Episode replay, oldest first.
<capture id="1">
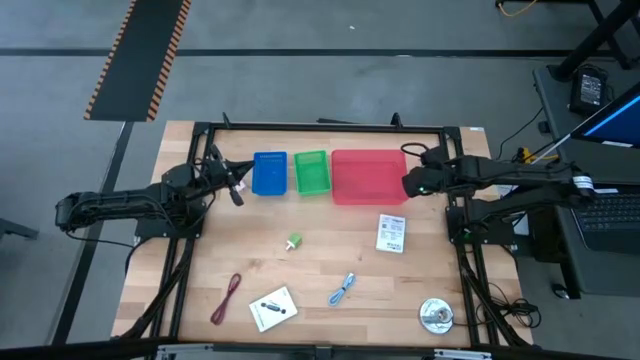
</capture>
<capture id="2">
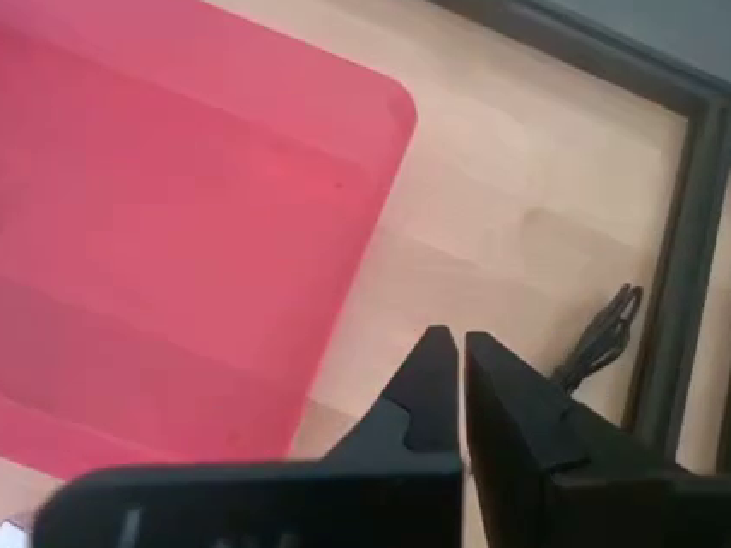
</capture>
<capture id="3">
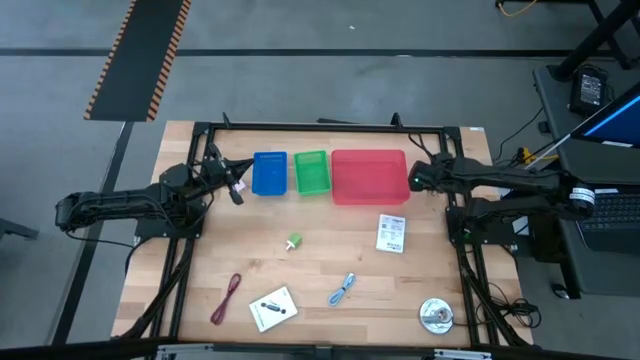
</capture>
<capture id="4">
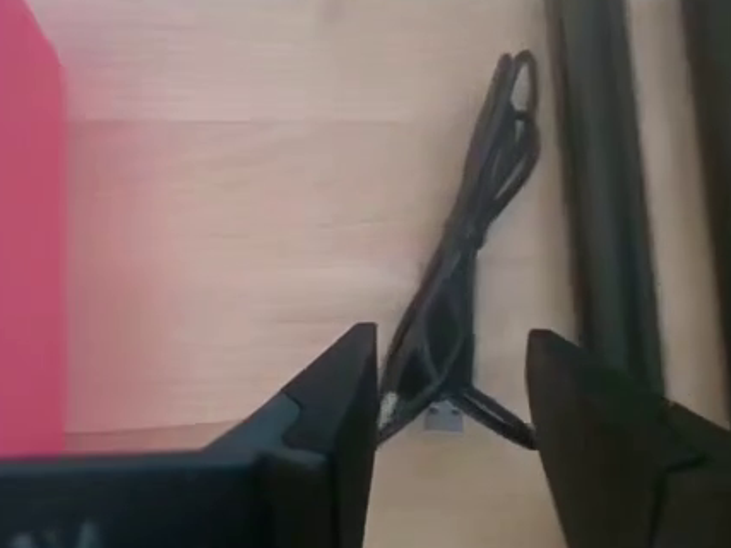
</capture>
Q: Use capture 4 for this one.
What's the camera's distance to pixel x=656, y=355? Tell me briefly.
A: It's roughly 6.5 inches from the lens.
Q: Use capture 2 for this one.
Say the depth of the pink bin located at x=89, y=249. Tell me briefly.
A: 10.6 inches or so.
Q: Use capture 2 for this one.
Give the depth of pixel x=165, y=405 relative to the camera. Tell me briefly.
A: Maybe 10.0 inches.
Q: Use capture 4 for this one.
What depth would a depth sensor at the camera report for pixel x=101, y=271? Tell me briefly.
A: That's 6.7 inches.
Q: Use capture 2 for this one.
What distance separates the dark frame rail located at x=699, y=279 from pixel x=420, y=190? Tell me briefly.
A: Straight line: 6.1 inches.
